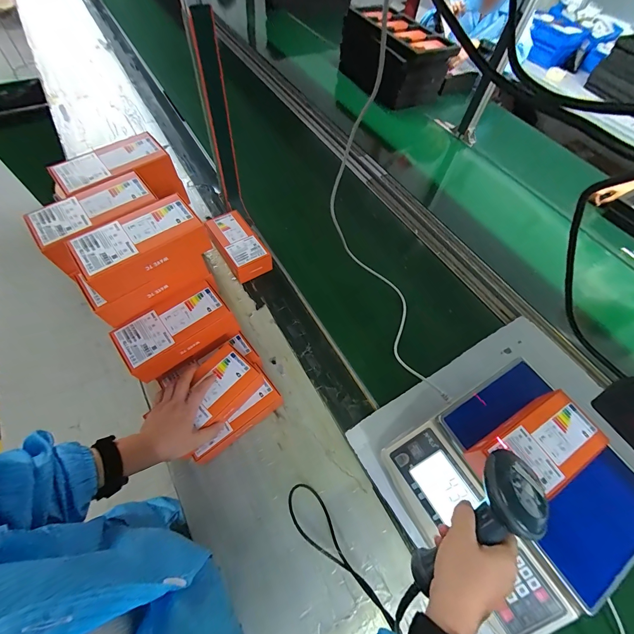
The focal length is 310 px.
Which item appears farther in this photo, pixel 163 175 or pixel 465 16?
pixel 465 16

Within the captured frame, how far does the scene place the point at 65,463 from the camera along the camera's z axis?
365 mm

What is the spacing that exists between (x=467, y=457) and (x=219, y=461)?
429 millimetres

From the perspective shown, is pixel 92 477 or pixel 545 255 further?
pixel 545 255

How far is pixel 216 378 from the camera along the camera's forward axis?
53.0cm

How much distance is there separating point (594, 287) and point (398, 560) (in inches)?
59.90

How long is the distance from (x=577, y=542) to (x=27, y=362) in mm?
2023

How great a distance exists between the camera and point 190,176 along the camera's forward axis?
3.223 ft

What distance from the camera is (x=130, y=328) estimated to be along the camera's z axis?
1.708 feet

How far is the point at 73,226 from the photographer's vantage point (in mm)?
483

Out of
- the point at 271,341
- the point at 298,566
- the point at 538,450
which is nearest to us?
the point at 538,450

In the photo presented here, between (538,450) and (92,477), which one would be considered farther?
(538,450)

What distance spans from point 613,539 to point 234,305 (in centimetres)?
77.1

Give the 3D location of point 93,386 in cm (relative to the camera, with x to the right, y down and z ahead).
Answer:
(-106.8, 33.2, 146.5)

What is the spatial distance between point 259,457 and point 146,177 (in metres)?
0.566

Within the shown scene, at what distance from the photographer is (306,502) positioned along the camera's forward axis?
0.523 m

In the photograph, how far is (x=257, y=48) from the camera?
214.9 cm

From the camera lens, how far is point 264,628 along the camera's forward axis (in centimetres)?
46.3

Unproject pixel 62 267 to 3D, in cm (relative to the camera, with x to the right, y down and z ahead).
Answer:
(-40.3, -7.8, 48.8)

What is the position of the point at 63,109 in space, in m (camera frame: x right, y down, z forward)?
(-1.056, -0.863, 1.280)

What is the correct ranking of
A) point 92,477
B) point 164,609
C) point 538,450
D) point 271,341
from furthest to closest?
point 271,341, point 538,450, point 92,477, point 164,609

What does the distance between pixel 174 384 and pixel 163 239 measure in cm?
23.5

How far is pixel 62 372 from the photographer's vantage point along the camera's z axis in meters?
1.447
